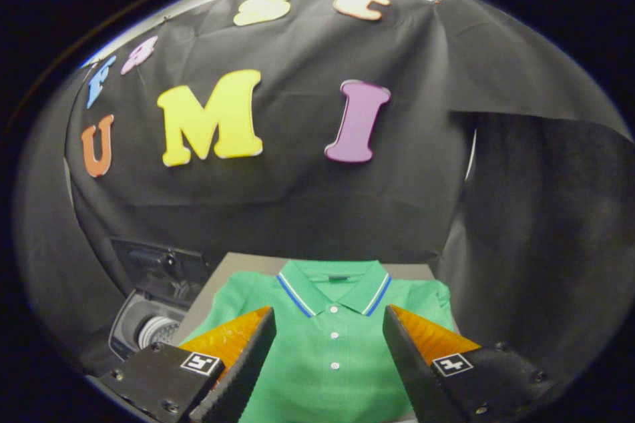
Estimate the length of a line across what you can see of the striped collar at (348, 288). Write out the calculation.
Physical span ≈ 12.3 cm
Opposite edges: (284, 288), (386, 288)
Span in the image = 386 - 284 = 102 px
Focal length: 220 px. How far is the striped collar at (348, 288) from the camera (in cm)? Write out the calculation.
Depth = focal length · physical span / span in the image = 220 · 12.3 / 102 = 26.5 cm
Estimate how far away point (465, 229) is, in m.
0.581
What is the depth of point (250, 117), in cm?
49.2
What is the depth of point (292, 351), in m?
0.166
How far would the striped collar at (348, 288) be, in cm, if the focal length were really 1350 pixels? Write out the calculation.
Depth = focal length · physical span / span in the image = 1350 · 12.3 / 102 = 162.8 cm
